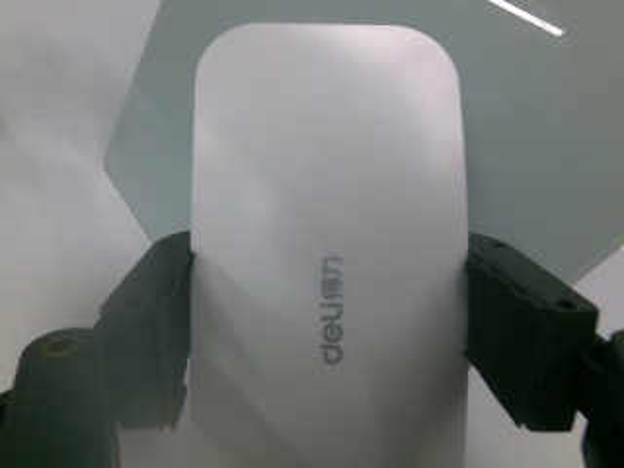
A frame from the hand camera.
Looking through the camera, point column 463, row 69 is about five inches away.
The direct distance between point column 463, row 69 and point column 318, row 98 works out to two inches.
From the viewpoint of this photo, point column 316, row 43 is four inches away.
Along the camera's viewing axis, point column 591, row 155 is four inches out.
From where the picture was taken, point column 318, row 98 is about four inches away.
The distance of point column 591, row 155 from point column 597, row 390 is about three inches.
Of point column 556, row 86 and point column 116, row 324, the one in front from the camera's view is point column 116, row 324.
